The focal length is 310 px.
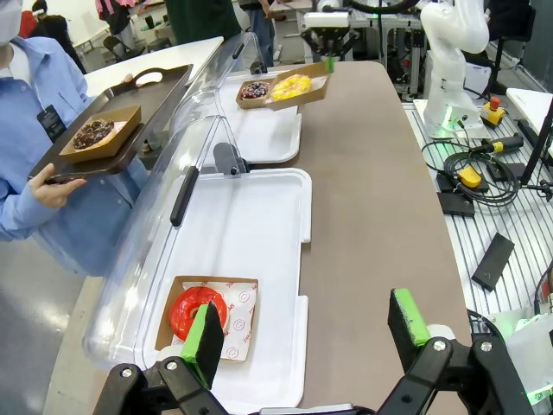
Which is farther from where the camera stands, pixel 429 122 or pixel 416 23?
pixel 416 23

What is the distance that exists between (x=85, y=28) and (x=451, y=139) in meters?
4.36

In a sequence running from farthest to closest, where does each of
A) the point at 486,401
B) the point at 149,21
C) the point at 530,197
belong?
the point at 149,21 > the point at 530,197 > the point at 486,401

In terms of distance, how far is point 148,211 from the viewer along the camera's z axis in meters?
0.59

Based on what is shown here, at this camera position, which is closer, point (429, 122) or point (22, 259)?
point (429, 122)

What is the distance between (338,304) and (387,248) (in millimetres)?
145

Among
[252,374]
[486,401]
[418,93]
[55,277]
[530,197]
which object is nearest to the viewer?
[486,401]

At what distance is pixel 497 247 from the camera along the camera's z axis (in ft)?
2.20

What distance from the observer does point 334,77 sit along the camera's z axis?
1012 millimetres

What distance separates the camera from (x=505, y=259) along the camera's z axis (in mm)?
643

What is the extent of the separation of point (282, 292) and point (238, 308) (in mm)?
73

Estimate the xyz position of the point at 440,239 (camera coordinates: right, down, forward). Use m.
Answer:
(0.320, 0.047, 0.530)

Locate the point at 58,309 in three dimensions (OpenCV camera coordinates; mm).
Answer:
(-1167, 528, 1399)

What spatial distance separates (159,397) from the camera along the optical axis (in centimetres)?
9.0

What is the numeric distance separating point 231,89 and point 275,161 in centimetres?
43.2

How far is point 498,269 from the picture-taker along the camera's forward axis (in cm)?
62.9

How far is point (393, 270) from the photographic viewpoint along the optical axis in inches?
19.58

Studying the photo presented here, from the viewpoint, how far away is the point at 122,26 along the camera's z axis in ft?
9.69

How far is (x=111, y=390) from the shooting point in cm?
8.0

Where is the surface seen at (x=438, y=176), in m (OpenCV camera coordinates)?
(0.513, -0.114, 0.857)

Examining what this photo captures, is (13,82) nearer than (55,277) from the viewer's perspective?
Yes

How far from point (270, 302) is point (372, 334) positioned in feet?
0.53

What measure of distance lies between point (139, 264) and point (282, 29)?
343.4cm
